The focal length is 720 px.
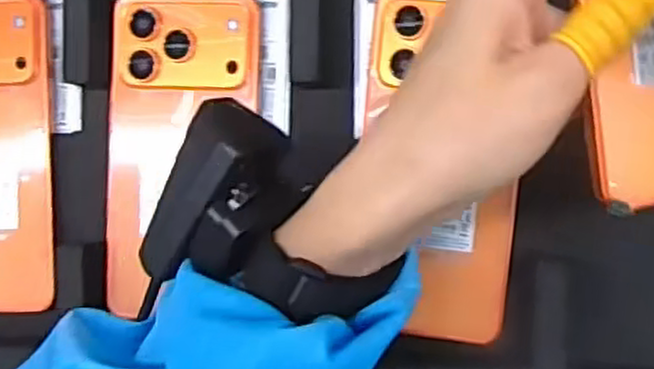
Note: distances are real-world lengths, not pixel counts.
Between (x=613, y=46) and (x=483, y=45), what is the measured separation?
43mm

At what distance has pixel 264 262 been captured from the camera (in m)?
0.261

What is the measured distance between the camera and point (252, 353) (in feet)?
0.763

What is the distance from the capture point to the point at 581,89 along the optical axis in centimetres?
22.3

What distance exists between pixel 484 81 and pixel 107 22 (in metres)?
0.228

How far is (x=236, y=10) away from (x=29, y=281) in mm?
174

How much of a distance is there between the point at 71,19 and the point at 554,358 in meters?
0.283

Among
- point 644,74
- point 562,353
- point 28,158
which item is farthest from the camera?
point 28,158

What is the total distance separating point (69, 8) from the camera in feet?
1.227

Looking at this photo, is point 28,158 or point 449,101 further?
point 28,158

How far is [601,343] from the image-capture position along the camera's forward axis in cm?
31.0

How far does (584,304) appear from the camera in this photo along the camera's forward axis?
1.028ft

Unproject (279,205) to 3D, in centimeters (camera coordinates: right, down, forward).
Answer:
(-1.6, 0.8, 26.5)

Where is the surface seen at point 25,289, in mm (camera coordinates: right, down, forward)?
(-151, 53, 390)

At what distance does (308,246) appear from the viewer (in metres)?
0.254

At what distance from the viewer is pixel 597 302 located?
31.3cm

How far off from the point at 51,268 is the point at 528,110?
27.4cm

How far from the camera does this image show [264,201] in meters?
0.263

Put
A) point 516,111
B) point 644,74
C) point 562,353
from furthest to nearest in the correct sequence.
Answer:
point 562,353, point 644,74, point 516,111

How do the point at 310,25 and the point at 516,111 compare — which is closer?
the point at 516,111

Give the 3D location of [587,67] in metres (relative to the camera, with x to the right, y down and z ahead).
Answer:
(0.084, -0.037, 0.224)

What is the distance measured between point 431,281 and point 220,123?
0.439ft
